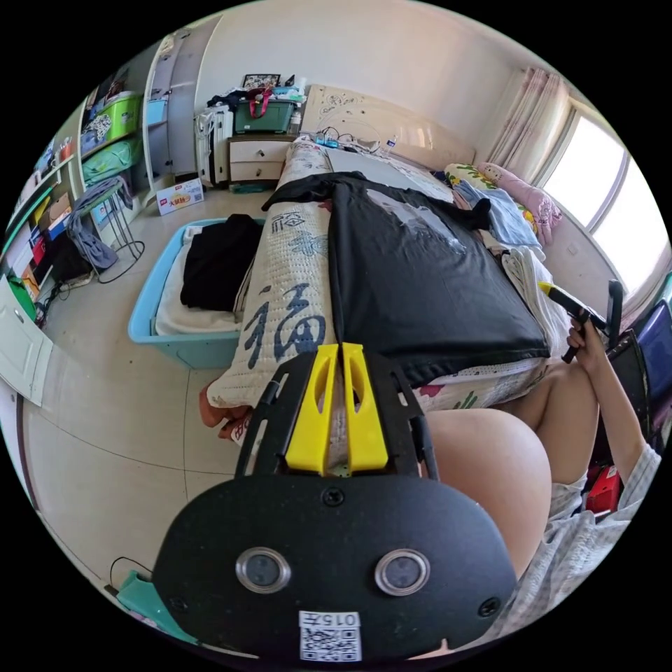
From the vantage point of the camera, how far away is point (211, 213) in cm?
118.2

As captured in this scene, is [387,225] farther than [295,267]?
Yes

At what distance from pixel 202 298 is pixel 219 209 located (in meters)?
1.342

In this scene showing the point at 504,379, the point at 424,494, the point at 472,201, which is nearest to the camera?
the point at 424,494

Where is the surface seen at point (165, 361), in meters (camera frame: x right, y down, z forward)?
(-0.725, 0.085, 0.630)

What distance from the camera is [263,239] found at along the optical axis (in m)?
0.347

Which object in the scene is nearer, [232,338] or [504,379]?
[504,379]

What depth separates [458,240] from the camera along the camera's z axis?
1.568 ft

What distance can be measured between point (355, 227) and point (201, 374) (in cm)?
73.5

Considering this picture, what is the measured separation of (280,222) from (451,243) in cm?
43.5

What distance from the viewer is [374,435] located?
67mm

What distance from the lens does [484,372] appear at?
289 millimetres

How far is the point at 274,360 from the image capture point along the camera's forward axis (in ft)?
0.676

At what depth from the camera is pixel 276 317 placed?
22.8 centimetres

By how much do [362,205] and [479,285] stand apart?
0.334m

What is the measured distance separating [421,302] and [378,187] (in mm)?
556

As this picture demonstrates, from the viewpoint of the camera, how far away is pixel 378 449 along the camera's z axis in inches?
2.46

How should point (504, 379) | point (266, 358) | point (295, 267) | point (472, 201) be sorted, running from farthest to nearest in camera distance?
point (472, 201) → point (504, 379) → point (295, 267) → point (266, 358)

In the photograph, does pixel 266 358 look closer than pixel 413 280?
Yes

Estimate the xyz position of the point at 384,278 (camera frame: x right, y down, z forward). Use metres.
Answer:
(0.068, -0.091, 0.275)

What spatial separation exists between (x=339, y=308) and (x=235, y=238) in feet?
1.899

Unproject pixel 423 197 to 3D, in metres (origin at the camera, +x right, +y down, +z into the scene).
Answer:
(0.349, -0.591, 0.631)

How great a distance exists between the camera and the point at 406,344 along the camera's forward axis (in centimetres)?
22.3
